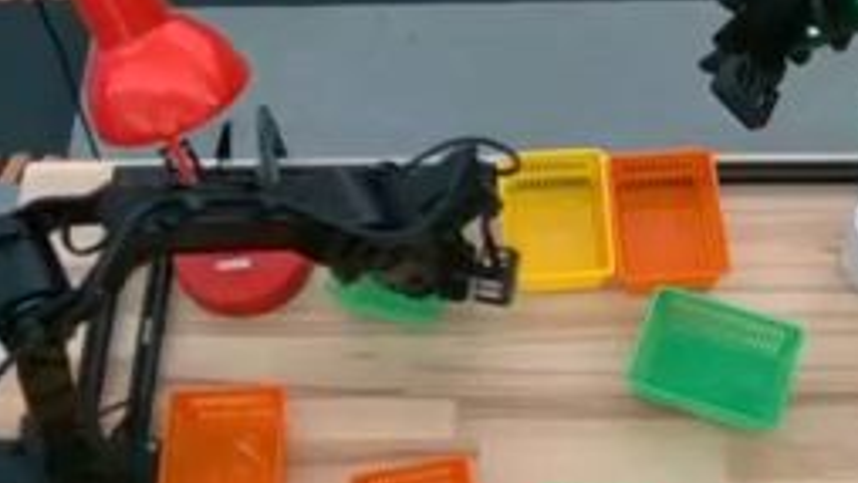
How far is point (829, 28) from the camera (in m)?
0.82
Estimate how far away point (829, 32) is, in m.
0.82
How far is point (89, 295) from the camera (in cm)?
71.0
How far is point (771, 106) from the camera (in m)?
0.85
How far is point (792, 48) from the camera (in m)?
0.86
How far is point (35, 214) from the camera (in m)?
0.73
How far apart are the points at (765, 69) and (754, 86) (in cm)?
1.9
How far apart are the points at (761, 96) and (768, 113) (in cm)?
1.4
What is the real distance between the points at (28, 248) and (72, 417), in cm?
19.2
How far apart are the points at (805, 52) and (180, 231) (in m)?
0.50
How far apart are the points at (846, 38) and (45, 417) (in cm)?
68.8
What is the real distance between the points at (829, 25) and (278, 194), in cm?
43.7
